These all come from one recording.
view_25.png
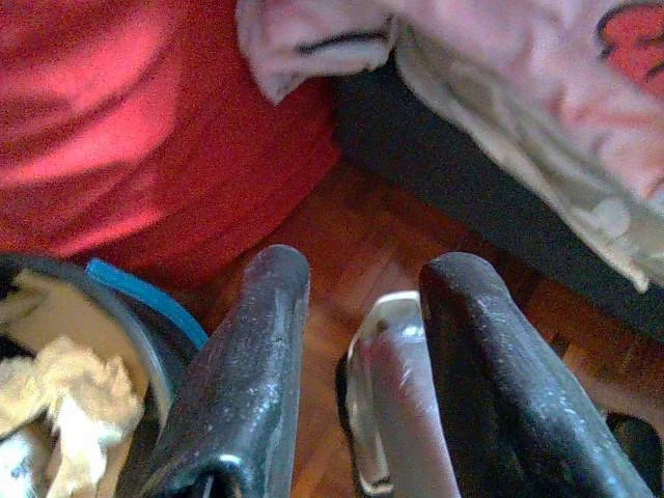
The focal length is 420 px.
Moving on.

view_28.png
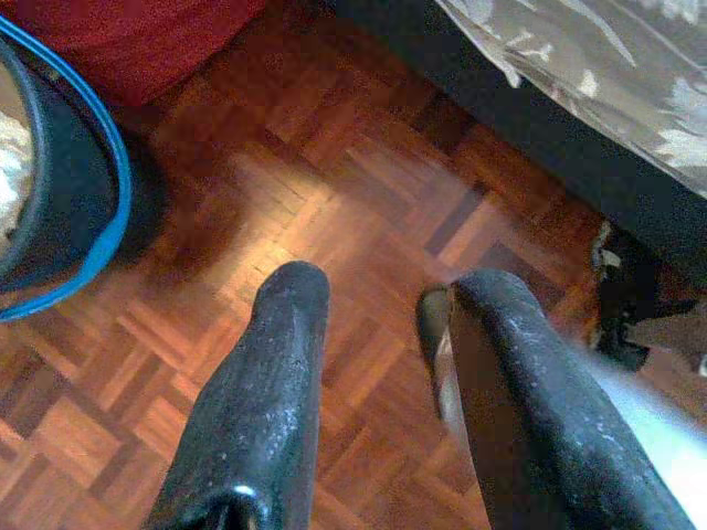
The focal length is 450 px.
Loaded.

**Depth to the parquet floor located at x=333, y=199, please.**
The parquet floor located at x=333, y=199 sits about 646 mm away.

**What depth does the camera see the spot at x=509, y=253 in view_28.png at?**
627 mm from the camera.

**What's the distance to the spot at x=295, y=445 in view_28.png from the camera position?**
It's 57 mm away.

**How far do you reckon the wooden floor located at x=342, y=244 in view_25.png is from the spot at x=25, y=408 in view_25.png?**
approx 412 mm

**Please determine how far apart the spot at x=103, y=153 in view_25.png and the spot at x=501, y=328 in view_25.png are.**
roughly 280 mm

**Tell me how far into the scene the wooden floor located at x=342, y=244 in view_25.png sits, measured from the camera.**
It's roughly 602 mm from the lens.

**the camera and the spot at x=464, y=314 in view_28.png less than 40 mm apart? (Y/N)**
N

